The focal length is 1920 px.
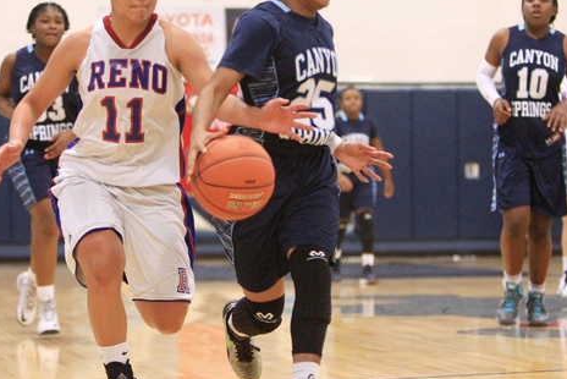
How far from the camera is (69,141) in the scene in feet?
36.1

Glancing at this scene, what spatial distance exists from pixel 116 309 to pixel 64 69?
40.0 inches

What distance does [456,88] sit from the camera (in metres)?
25.2

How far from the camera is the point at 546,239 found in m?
11.8

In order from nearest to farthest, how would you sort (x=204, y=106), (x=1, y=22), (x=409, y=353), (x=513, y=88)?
(x=204, y=106), (x=409, y=353), (x=513, y=88), (x=1, y=22)

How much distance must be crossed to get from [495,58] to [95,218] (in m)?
5.68

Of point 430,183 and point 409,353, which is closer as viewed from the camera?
point 409,353

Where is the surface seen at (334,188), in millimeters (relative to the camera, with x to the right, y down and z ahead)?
(191, -2, 7211)

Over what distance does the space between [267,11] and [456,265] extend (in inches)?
624

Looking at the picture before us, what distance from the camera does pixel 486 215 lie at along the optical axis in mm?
25352

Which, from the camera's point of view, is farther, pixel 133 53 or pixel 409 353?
pixel 409 353

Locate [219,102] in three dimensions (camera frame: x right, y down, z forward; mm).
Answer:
(-229, -312, 6853)

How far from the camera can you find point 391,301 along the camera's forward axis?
15381mm

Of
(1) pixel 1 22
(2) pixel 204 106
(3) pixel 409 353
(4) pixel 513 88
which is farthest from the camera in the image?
(1) pixel 1 22

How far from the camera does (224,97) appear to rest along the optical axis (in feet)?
22.6

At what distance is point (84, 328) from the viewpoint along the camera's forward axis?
12433mm

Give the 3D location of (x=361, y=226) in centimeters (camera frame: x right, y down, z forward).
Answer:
(76, 37, 1887)

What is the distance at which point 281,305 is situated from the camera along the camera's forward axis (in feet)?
24.3

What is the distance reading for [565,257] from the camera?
16.0 m

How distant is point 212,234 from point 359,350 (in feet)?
47.5

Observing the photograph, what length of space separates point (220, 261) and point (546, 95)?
13.4 meters

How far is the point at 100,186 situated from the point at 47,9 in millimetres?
4574

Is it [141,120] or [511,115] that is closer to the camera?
[141,120]
